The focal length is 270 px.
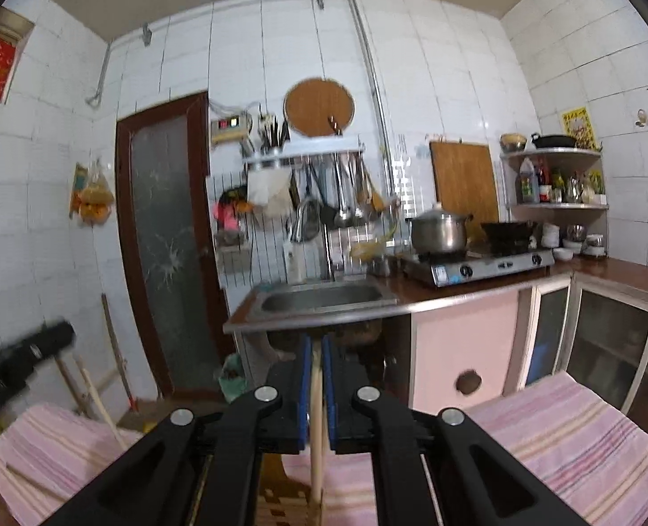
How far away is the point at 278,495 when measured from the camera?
0.13 m

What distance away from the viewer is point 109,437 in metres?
0.27

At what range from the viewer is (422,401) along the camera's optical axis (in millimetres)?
974

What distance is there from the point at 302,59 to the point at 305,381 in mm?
1683

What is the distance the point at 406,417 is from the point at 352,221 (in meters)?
1.25

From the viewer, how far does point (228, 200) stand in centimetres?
126.4

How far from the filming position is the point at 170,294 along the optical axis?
4.632 feet

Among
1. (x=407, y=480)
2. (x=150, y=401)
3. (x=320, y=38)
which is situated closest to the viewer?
(x=407, y=480)

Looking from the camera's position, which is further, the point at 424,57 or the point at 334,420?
the point at 424,57

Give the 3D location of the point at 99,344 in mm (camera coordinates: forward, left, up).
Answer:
(1217, 1393, -499)

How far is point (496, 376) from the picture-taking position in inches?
40.80

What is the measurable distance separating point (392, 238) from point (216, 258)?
0.93 meters

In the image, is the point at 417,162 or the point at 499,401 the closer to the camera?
the point at 499,401

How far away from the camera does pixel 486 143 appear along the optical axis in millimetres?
1391

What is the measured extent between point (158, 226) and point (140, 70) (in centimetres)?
112.3

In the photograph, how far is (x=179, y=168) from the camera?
1.31m

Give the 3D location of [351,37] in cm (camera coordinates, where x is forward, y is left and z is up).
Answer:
(124.7, -18.1, 138.4)
